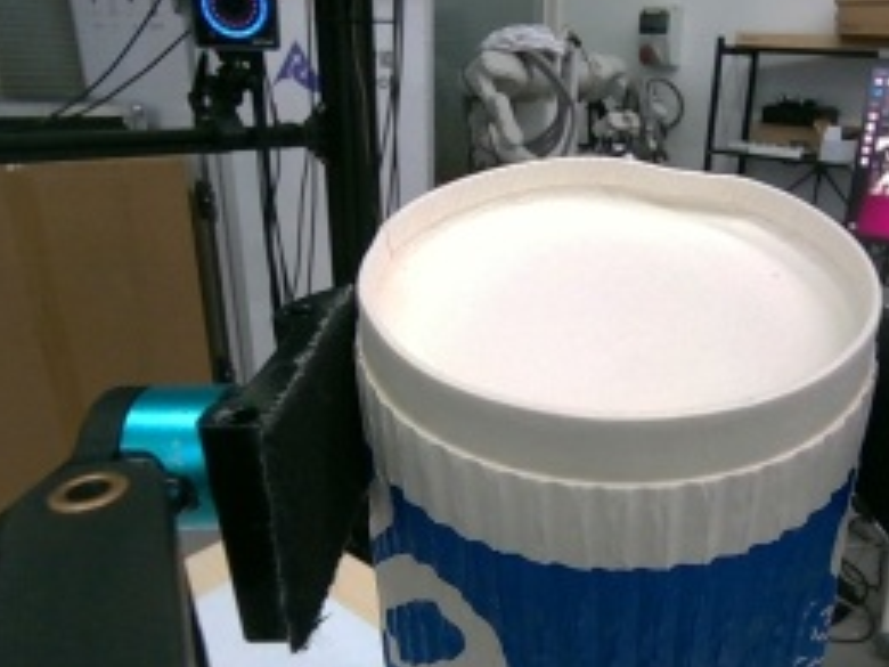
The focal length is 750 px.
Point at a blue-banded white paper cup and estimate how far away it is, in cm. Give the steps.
Pixel: (620, 309)
Endpoints: (377, 472), (849, 472)
Size in the image = 849 - 377 = 472 px
Physical size ~ 5.4 cm
Distance from the camera = focal length * physical size / size in the image = 750 * 5.4 / 472 = 8.6 cm
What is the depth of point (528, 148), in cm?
316.0
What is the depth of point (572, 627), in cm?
8.0
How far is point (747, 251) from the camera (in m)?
0.100
